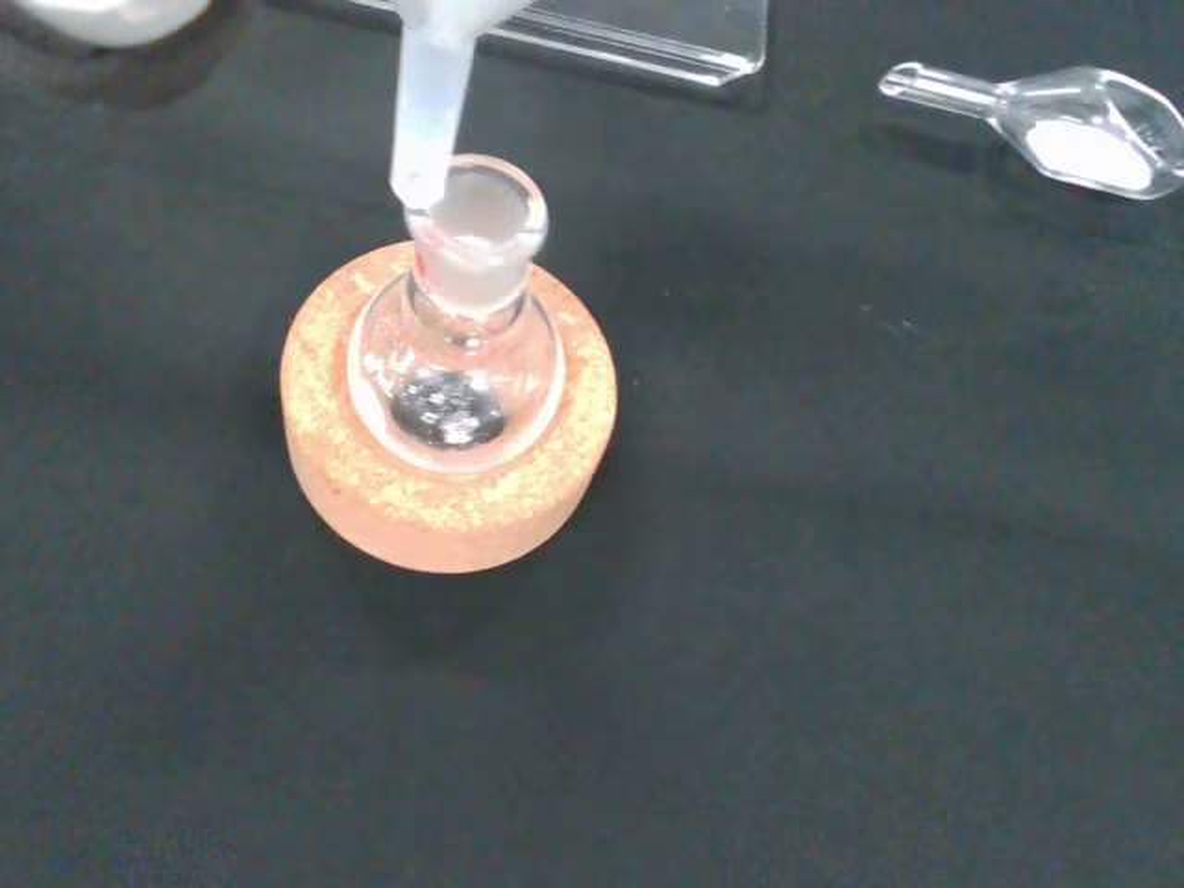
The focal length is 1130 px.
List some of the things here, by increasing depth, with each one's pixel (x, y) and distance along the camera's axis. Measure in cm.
round-bottom glass flask: [454, 363]; 24.7 cm
clear glass weighing funnel: [1096, 128]; 37.0 cm

